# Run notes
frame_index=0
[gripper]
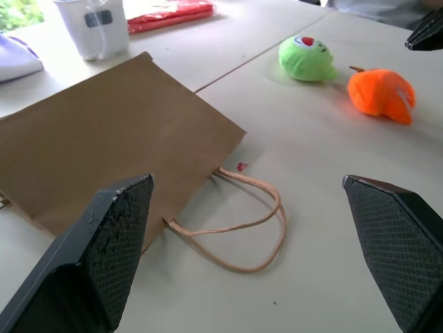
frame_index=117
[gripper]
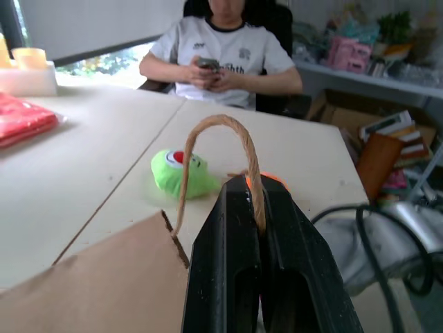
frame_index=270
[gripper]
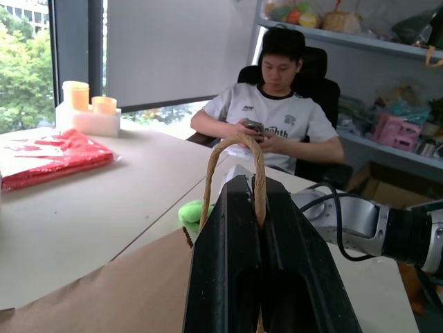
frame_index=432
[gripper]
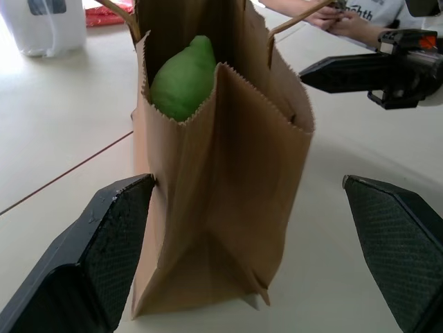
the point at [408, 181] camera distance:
12 inches
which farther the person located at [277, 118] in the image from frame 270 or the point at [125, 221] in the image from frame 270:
the person located at [277, 118] in the image from frame 270
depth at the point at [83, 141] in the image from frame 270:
24 inches
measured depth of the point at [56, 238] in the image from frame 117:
12 inches
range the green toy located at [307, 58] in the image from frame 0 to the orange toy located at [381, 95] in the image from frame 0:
4 inches
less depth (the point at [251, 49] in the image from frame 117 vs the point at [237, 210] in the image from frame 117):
the point at [237, 210] in the image from frame 117
